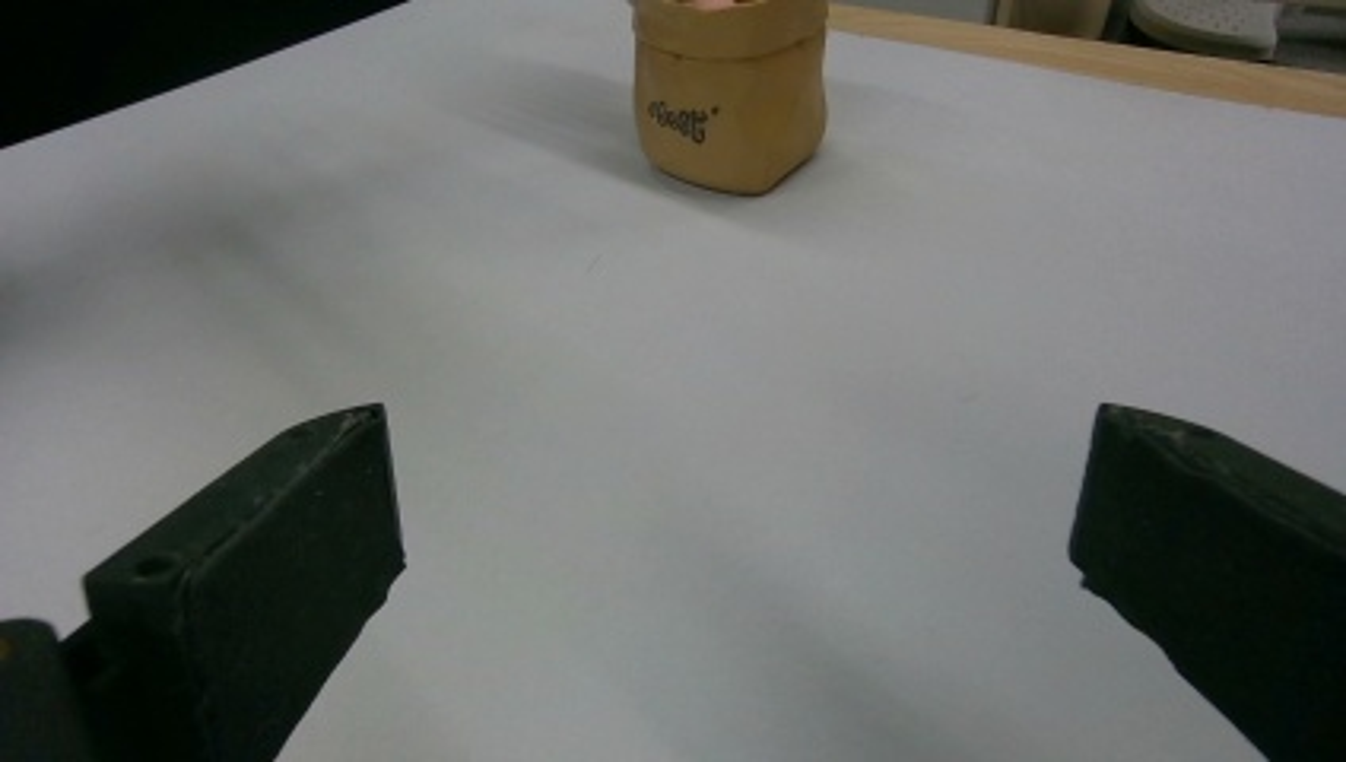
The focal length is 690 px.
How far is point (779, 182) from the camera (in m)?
0.30
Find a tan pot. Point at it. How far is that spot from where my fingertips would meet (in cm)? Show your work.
Where the fingertips would meet: at (726, 420), depth ≈ 11.2 cm
Tan pot: at (731, 103), depth ≈ 26.7 cm
Ahead = object depth - fingertip depth = 26.7 - 11.2 = 15.5 cm
Right of the fingertips ≈ 1.4 cm
Down from the fingertips ≈ -11.4 cm
Total distance = sqrt(ahead^2 + right^2 + down^2) = sqrt(15.5^2 + 1.4^2 + (-11.4)^2) = 19.3 cm
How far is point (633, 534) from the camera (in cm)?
18.2
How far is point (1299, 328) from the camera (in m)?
0.20
